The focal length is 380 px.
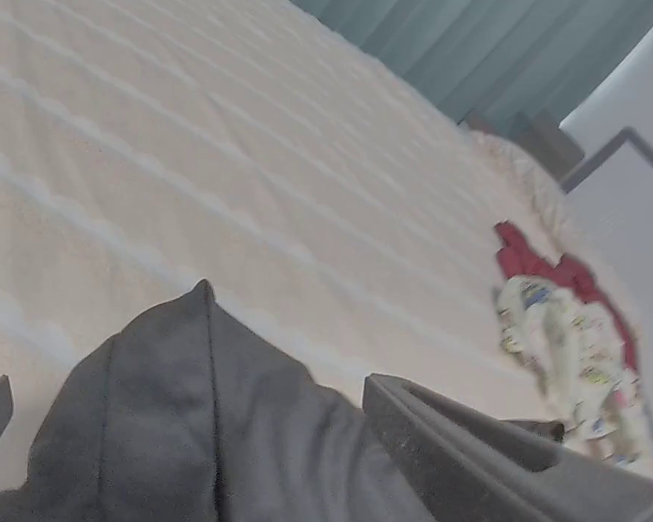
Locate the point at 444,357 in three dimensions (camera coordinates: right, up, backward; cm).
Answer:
(11.4, -9.2, -38.3)

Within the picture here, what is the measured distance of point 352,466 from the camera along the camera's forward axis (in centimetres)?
23.3

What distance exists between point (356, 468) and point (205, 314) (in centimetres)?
13.4

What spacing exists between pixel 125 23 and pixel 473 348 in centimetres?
53.2

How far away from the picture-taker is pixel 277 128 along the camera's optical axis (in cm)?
41.5

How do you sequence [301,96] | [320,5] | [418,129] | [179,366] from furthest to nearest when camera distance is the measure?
[320,5], [418,129], [301,96], [179,366]

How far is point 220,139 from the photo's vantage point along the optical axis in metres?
0.331

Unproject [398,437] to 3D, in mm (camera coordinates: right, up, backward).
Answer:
(19, -42, -94)

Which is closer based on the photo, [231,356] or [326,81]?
[231,356]

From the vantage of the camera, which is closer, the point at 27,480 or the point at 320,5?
the point at 27,480

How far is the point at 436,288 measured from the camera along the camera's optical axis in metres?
0.452

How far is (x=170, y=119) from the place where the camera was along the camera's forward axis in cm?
29.7

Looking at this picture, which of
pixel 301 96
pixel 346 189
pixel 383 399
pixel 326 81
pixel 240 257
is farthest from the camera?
pixel 326 81

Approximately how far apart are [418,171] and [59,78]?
56.5 centimetres

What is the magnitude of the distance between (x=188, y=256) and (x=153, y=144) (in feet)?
0.336

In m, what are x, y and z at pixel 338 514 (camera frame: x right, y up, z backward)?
(0.015, -0.143, -0.209)

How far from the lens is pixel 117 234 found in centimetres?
20.4

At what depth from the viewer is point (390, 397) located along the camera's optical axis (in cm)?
9.8

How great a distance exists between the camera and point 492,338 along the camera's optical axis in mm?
486

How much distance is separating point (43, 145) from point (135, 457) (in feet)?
0.644

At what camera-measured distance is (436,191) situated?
656 millimetres

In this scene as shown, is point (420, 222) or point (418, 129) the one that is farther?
point (418, 129)

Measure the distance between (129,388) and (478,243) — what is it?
0.602 meters
